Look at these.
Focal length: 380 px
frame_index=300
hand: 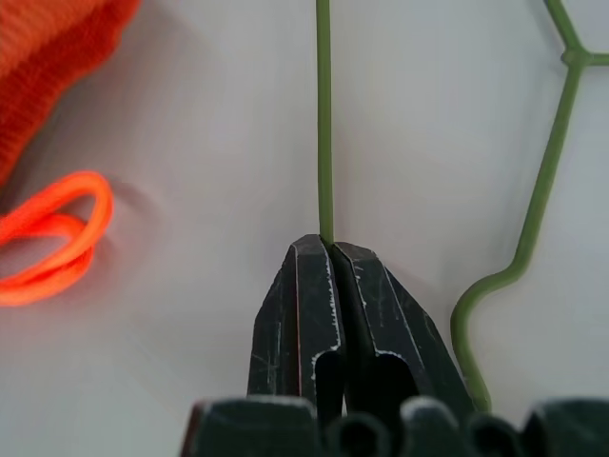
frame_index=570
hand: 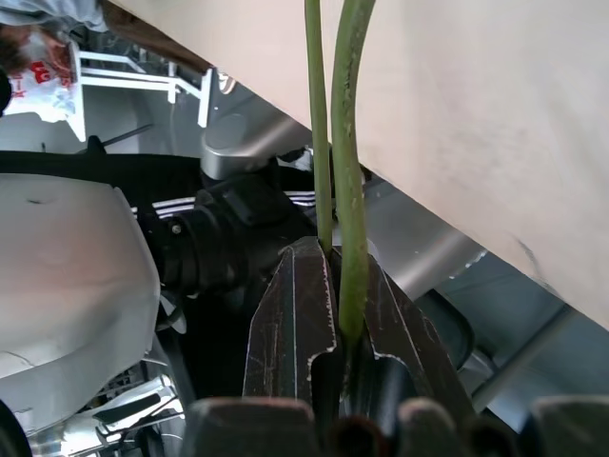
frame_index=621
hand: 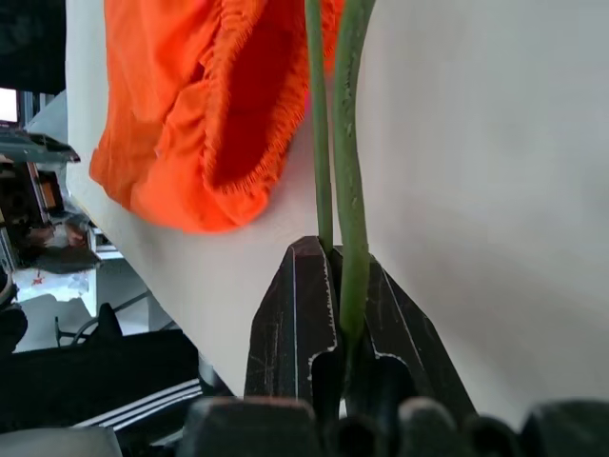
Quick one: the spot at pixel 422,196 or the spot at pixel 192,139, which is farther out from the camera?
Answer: The spot at pixel 192,139.
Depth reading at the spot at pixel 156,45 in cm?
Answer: Around 18.5 centimeters.
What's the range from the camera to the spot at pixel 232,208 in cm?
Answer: Around 16.9 centimeters.
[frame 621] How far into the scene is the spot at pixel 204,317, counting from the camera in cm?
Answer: Around 21.7 centimeters.
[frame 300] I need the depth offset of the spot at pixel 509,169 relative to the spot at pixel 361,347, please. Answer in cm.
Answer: Around 5.6 centimeters.
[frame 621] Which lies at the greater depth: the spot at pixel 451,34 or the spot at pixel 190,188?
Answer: The spot at pixel 190,188.
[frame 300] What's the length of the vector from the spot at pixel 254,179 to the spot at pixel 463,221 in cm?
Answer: Around 6.5 centimeters.
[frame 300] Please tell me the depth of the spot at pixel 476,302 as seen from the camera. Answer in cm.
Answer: Around 10.5 centimeters.
